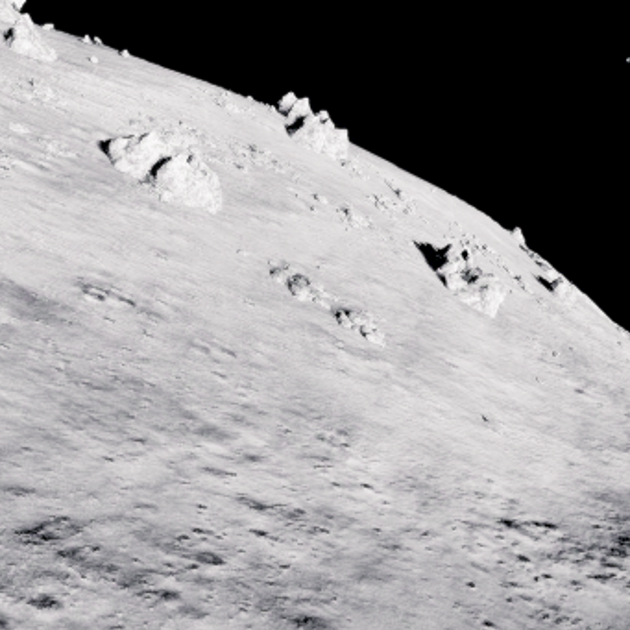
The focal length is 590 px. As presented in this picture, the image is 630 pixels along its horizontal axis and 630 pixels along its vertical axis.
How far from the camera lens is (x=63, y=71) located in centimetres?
4257

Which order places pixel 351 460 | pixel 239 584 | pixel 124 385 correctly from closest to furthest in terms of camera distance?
pixel 239 584, pixel 124 385, pixel 351 460

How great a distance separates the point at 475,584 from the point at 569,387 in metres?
27.4

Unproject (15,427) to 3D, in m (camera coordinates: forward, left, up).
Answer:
(13.11, 6.79, -2.49)

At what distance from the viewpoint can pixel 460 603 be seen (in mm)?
15832

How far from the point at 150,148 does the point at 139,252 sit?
1015cm

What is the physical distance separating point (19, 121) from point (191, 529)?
27282 mm

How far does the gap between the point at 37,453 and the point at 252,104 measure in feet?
172

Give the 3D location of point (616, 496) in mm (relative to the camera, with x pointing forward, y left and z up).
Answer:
(28695, -13223, -7812)

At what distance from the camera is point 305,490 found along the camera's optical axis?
1697cm

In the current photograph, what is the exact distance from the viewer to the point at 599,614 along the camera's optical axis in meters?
18.8

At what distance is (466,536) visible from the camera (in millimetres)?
19285

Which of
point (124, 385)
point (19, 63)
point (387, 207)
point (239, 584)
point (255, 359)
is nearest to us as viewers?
point (239, 584)

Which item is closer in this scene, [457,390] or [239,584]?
[239,584]

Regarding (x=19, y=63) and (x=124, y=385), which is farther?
(x=19, y=63)

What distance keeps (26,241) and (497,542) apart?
19.0 m

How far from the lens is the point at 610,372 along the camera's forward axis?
51.6 m

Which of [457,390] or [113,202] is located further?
[457,390]

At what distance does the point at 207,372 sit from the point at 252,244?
46.4 ft

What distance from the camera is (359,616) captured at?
13429 mm

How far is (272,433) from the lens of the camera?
1871 centimetres

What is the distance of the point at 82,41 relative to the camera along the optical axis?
52593 mm

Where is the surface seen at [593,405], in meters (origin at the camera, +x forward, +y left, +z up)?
(40.10, -17.45, -5.42)
